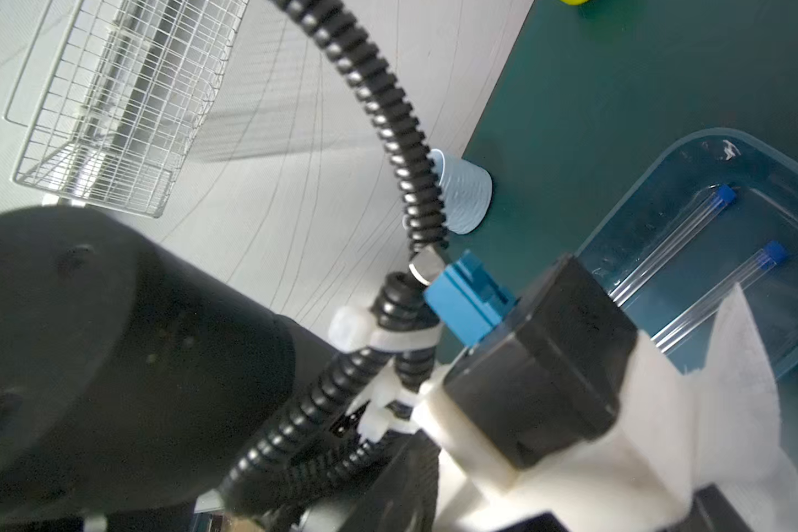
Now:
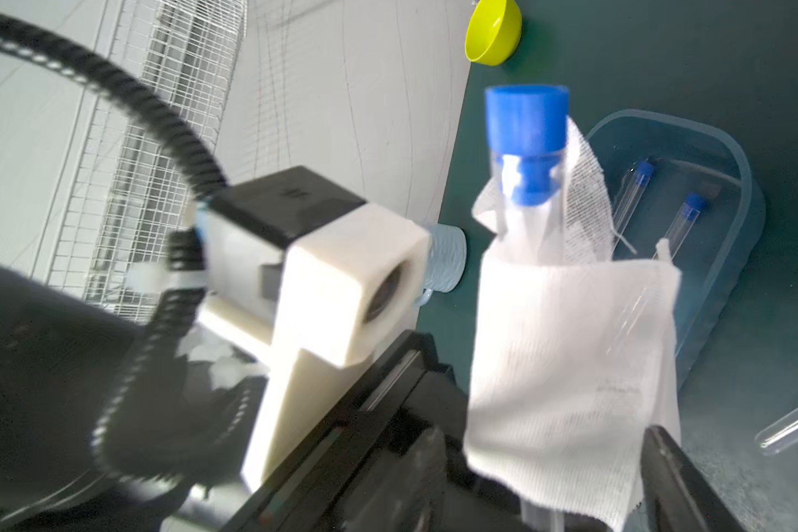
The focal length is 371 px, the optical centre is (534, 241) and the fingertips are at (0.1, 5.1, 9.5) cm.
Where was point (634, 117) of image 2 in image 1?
[745, 143]
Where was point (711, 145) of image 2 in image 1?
out of view
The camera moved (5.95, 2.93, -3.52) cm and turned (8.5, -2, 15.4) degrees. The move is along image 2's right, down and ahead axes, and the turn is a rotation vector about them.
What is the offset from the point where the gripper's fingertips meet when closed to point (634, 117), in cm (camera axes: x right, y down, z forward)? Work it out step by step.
In image 1: (745, 143)
Lens distortion: small
Corrected for the turn = (745, 143) rotated by (-8.5, 2, -15.4) degrees = (728, 146)
Disparity in x = 728 − 634 = 94 px
Pixels from centre = 728 − 534 = 194 px
Depth = (focal length × move right − pixels from centre × move ahead) / disparity = (371 × 5.95 − 194 × (-3.52)) / 94 = (2207.45 − (-682.88)) / 94 = 2890.33 / 94 = 30.7 cm
Right of the camera ≈ 8.2 cm
Down from the camera ≈ -9.5 cm
Offset = (right, down, depth) − fingertips = (8.2, -9.5, 30.7) − (0.1, 5.1, 9.5) = (8.1, -14.6, 21.2) cm
Is that point where the fingertips would close? no
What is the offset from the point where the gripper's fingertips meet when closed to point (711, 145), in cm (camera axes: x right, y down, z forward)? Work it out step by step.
In image 1: out of view, so can't triangulate
Depth ≈ 27.3 cm
Right of the camera ≈ 13.0 cm
Down from the camera ≈ -6.5 cm
Offset = (right, down, depth) − fingertips = (13.0, -6.5, 27.3) − (0.1, 5.1, 9.5) = (12.9, -11.6, 17.8) cm
Is that point where the fingertips would close? no
